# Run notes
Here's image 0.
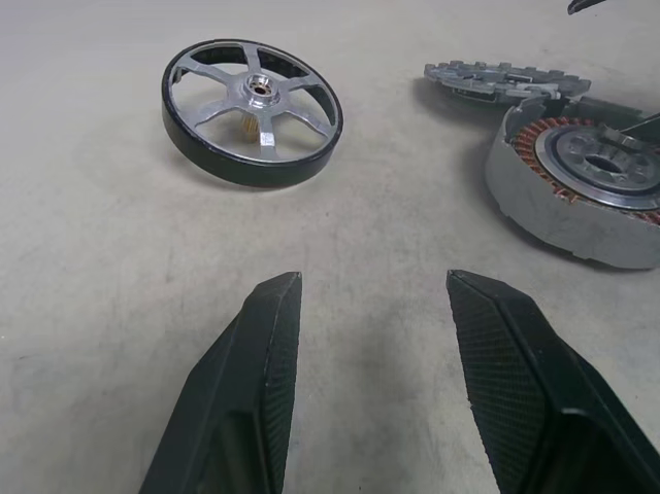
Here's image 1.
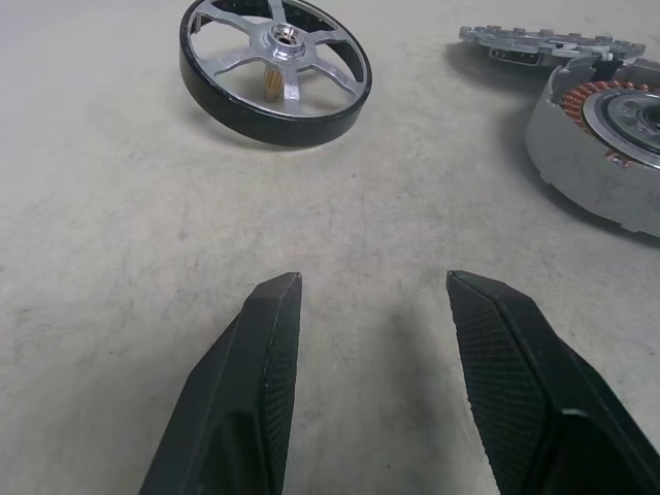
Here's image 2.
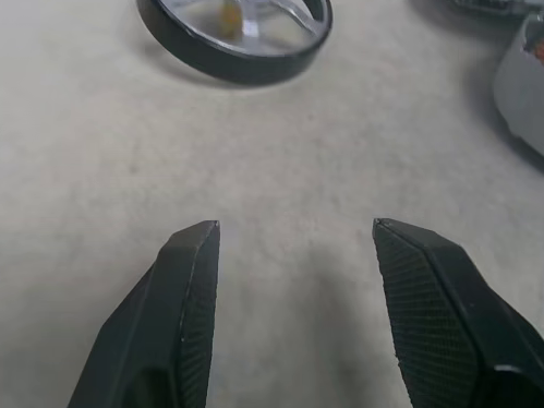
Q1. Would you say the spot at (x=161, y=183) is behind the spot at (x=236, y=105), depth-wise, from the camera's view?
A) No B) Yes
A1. A

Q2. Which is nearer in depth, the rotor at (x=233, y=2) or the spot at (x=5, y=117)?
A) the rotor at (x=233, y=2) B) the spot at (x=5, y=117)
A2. B

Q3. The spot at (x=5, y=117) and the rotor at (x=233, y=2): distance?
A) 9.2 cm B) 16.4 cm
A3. A

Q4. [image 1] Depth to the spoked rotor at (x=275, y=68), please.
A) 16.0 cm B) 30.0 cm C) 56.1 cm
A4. A

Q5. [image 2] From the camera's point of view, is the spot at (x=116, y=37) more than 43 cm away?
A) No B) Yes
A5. A

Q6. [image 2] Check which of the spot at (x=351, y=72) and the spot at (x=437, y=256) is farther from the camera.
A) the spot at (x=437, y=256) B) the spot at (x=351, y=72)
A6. B

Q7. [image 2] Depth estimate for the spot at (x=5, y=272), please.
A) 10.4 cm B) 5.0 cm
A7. A

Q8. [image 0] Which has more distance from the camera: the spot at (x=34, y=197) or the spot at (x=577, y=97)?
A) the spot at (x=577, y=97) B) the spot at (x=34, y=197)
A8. A

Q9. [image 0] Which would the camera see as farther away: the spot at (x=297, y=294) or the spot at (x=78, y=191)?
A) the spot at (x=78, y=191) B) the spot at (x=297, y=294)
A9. A

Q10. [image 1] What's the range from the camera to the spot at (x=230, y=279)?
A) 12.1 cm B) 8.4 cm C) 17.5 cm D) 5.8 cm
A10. A

